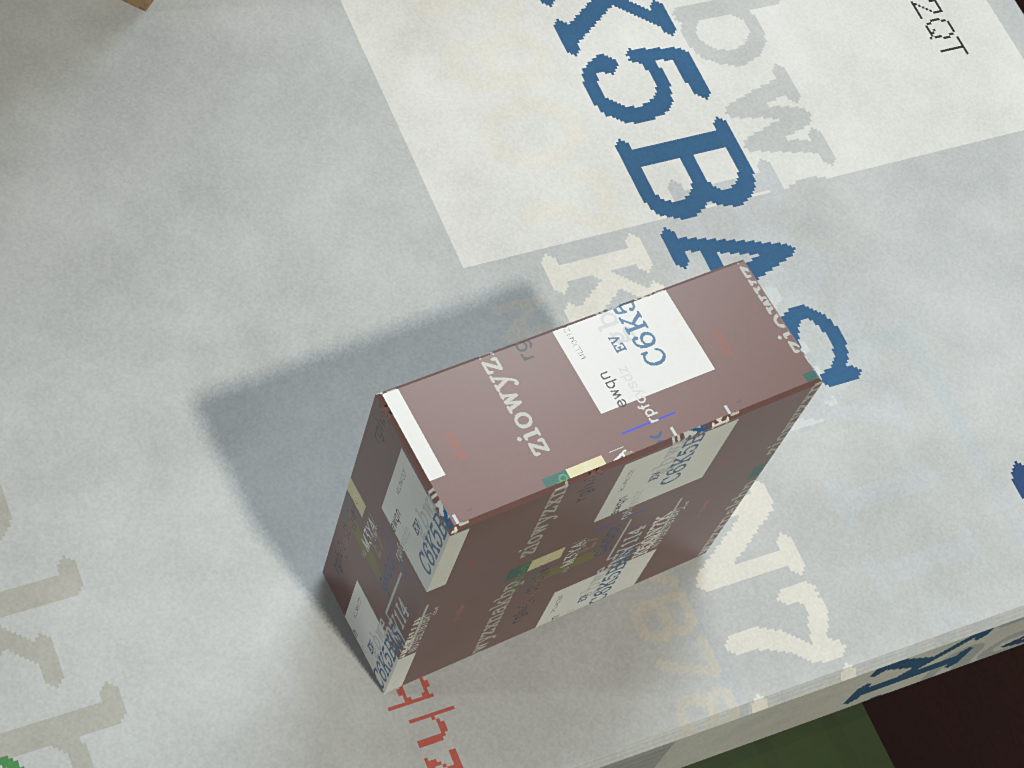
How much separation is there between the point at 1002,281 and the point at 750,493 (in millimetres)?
93

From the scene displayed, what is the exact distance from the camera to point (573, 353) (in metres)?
0.347

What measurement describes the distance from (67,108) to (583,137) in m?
0.120

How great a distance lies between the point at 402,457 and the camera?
33.4 cm

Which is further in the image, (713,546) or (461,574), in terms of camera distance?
(713,546)

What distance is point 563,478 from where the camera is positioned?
0.334 m

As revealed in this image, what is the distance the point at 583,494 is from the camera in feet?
1.126

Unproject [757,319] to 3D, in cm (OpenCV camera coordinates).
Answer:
(4.5, -1.2, 35.9)

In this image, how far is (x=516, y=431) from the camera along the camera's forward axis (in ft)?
1.106

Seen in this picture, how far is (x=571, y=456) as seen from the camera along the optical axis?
0.337 m

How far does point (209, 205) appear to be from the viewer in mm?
438

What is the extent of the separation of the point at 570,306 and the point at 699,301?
8.8 cm

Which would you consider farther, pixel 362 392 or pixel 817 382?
pixel 362 392

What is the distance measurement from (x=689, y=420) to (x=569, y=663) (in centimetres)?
7.8

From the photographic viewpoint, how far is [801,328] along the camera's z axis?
0.455 m

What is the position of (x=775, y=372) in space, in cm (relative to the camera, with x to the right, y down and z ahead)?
(4.7, -0.2, 35.4)

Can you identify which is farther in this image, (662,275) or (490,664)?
(662,275)
